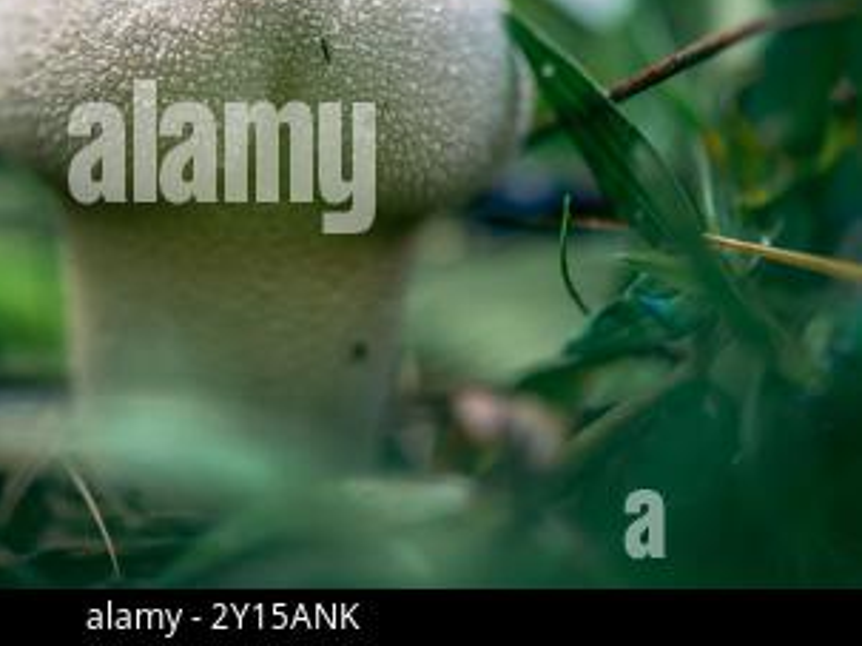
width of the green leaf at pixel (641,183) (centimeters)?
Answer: 0.6 cm
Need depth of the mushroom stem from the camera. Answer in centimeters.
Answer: 20.4 cm
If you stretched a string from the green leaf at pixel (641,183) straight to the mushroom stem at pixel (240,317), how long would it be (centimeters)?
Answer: 4.3 cm
